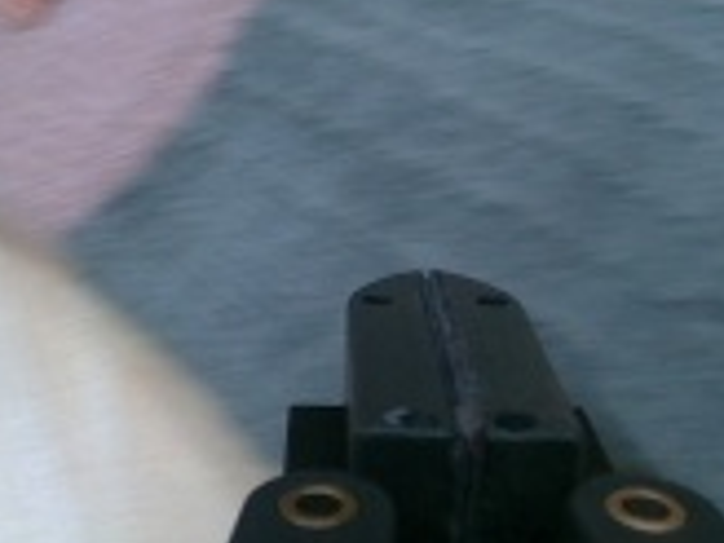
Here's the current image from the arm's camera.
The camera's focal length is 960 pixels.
**Tell me the distance between point (430, 183) and the grey cloth at pixel (629, 147).**
Around 1.2 inches.

**Say how far point (41, 218) is from point (161, 461).**
Around 1.8 inches.

**Quick one: depth of the grey cloth at pixel (629, 147)?**
Around 5.9 inches.

**Is point (430, 183) less than 8.3 inches out from the lens? Yes or no?**
Yes.

**How far does the camera sit from point (439, 381)?**
Around 3.2 inches.

**How far back from the lens is point (11, 245)?**
Around 5.9 inches.

**Does point (41, 218) lie beyond 4 inches of the camera? Yes or no?**
Yes.

**Is it more than 2.7 inches from the camera to point (527, 112)? Yes or no?**
Yes.

